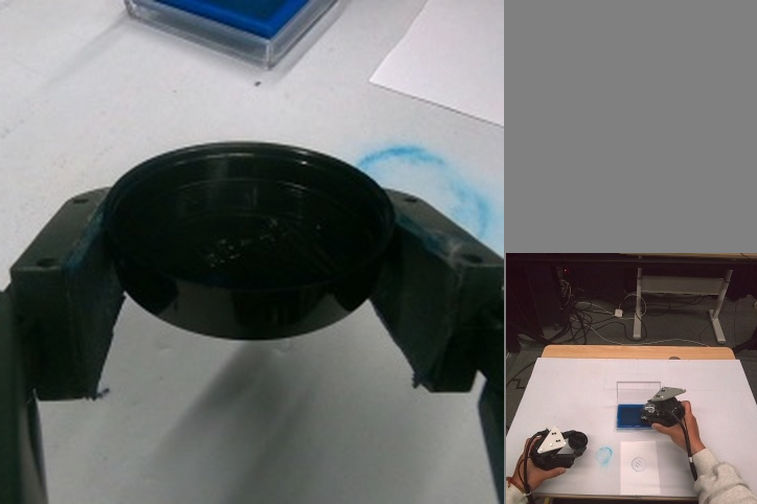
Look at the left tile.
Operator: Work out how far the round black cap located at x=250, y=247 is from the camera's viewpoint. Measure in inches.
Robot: 4.2 in.
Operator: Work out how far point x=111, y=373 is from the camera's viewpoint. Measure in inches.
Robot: 5.3 in.
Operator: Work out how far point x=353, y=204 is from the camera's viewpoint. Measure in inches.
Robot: 4.1 in.
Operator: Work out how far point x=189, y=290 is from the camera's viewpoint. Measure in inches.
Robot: 3.0 in.
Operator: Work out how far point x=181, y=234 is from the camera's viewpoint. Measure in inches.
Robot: 4.2 in.
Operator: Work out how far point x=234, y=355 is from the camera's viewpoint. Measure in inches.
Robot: 5.4 in.
